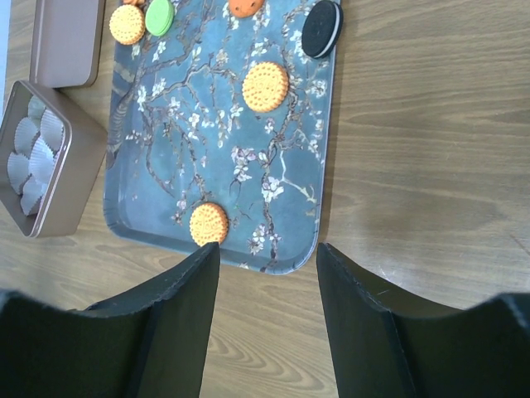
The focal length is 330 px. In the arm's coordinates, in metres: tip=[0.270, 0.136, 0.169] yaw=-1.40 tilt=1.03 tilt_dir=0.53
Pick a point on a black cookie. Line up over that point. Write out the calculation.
Black cookie: pixel (320, 32)
Where the gripper would land: (357, 227)
Gap right in the image ~ -0.020 m
Gap up in the image ~ 0.166 m
Image right, in the arm's axes = (cos(yaw), sin(yaw)) = (cos(-1.40), sin(-1.40)) = (0.170, -0.985)
Image up, in the arm's axes = (-sin(yaw), cos(yaw)) = (0.985, 0.170)
Move = gap right * image right + gap up * image up = -0.020 * (0.170, -0.985) + 0.166 * (0.985, 0.170) = (0.160, 0.048) m
New position = tip + move = (0.270, 0.136) + (0.160, 0.048) = (0.430, 0.184) m
Length of the move = sqrt(0.160**2 + 0.048**2) = 0.167 m
Lined up to begin with (within 0.02 m)? 0.167 >= 0.02, so no
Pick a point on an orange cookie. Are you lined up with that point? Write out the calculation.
Orange cookie: pixel (266, 84)
Where the gripper would land: (357, 227)
Gap right in the image ~ -0.079 m
Gap up in the image ~ 0.135 m
Image right, in the arm's axes = (cos(yaw), sin(yaw)) = (cos(-1.40), sin(-1.40)) = (0.170, -0.985)
Image up, in the arm's axes = (-sin(yaw), cos(yaw)) = (0.985, 0.170)
Move = gap right * image right + gap up * image up = -0.079 * (0.170, -0.985) + 0.135 * (0.985, 0.170) = (0.120, 0.101) m
New position = tip + move = (0.270, 0.136) + (0.120, 0.101) = (0.390, 0.237) m
Length of the move = sqrt(0.120**2 + 0.101**2) = 0.157 m
Lined up (within 0.02 m)? 0.157 >= 0.02, so no
